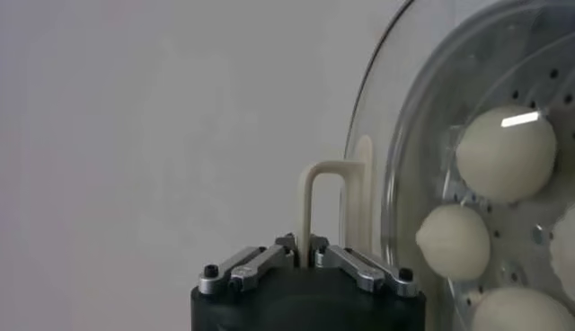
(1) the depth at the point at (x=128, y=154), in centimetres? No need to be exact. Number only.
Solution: 55
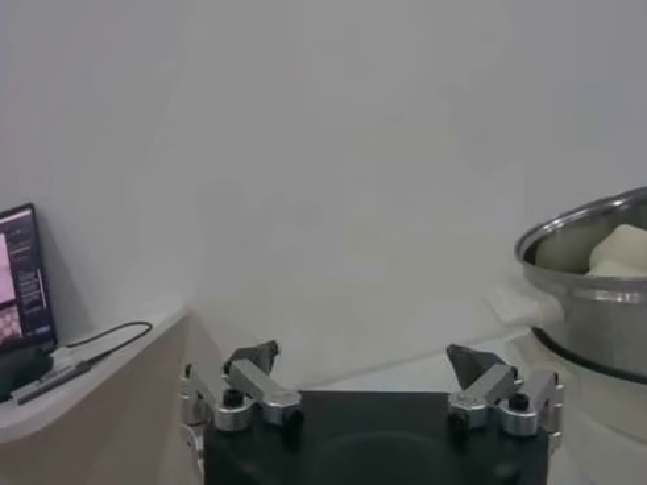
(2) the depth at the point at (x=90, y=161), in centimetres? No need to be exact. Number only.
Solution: 78
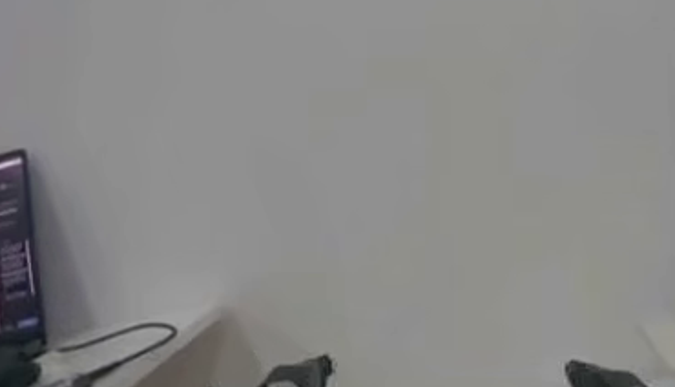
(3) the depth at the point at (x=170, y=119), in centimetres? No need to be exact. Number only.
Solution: 80
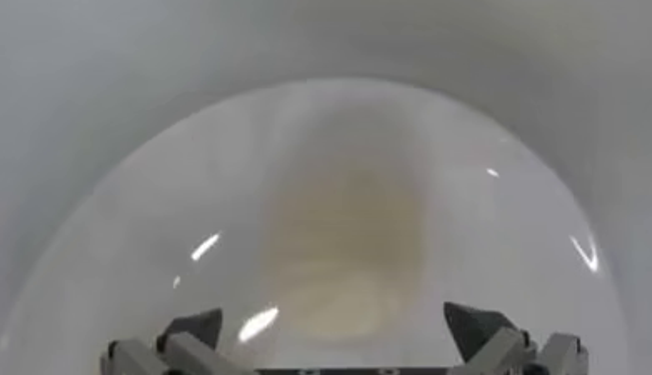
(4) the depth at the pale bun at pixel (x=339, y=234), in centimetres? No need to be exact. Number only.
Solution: 28
